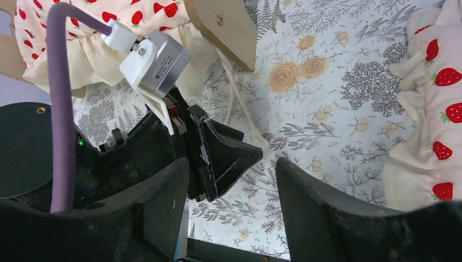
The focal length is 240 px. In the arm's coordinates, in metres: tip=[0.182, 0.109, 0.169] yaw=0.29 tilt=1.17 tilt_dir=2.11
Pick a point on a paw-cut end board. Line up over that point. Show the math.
Paw-cut end board: at (231, 35)
Going straight down, the gripper lands at: (302, 175)
Error right in the picture ≈ -0.057 m
Error up in the picture ≈ 0.173 m
Picture right, in the arm's axes = (cos(yaw), sin(yaw)) = (cos(0.29), sin(0.29)) = (0.958, 0.286)
Picture up, in the arm's axes = (-sin(yaw), cos(yaw)) = (-0.286, 0.958)
Move = error right × picture right + error up × picture up = -0.057 × (0.958, 0.286) + 0.173 × (-0.286, 0.958) = (-0.104, 0.149) m
Goal = tip + move = (0.182, 0.109) + (-0.104, 0.149) = (0.078, 0.258) m
Length of the move = √((-0.104)² + 0.149²) = 0.182 m
Lined up before moving (within 0.02 m)? 0.182 ≥ 0.02, so no
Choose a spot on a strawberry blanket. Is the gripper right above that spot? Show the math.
Strawberry blanket: at (422, 177)
Going straight down, the gripper lands at: (302, 175)
Error right in the picture ≈ 0.114 m
Error up in the picture ≈ -0.008 m
Picture right, in the arm's axes = (cos(yaw), sin(yaw)) = (cos(0.29), sin(0.29)) = (0.958, 0.286)
Picture up, in the arm's axes = (-sin(yaw), cos(yaw)) = (-0.286, 0.958)
Move = error right × picture right + error up × picture up = 0.114 × (0.958, 0.286) + (-0.008) × (-0.286, 0.958) = (0.112, 0.025) m
Goal = tip + move = (0.182, 0.109) + (0.112, 0.025) = (0.294, 0.134) m
Length of the move = √(0.112² + 0.025²) = 0.115 m
Lined up (within 0.02 m)? 0.115 ≥ 0.02, so no
